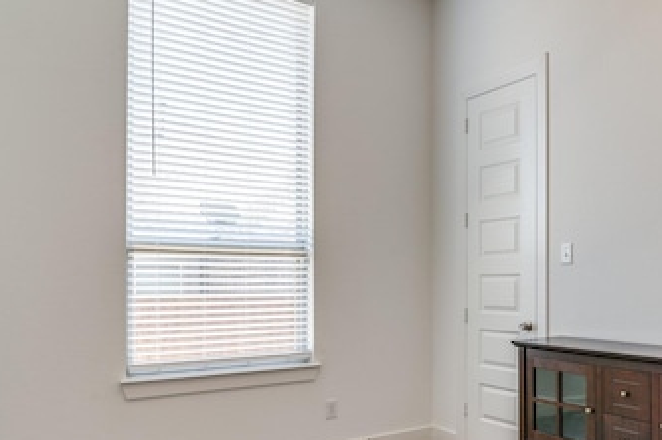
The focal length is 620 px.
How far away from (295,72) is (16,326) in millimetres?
2087

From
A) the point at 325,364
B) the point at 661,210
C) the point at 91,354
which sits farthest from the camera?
the point at 325,364

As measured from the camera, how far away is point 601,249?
3017 mm

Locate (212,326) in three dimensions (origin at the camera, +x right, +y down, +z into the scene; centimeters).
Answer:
(-65, 61, 357)

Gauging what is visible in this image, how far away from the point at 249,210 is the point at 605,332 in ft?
6.94

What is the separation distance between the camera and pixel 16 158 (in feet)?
10.5

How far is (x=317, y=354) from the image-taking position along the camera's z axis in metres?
3.85

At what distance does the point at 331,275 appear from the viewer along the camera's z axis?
3950mm

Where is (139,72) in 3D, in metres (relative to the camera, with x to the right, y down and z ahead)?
(-0.98, -0.76, 3.52)

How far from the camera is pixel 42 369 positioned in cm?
314

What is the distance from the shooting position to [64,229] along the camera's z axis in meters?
3.26

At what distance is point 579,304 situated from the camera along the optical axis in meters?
3.11

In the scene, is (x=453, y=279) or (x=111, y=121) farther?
(x=453, y=279)

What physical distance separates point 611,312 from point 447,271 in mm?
1377

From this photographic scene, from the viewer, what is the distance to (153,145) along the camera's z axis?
3516mm

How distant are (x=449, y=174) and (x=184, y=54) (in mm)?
1790

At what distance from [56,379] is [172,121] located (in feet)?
4.79

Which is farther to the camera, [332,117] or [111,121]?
[332,117]

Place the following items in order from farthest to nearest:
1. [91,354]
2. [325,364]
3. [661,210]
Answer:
[325,364]
[91,354]
[661,210]

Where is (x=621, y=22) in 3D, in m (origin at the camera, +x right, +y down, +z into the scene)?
(1.47, -0.99, 3.04)

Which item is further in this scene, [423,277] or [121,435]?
[423,277]

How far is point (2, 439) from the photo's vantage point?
3.04 metres

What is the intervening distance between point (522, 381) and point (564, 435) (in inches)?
13.7
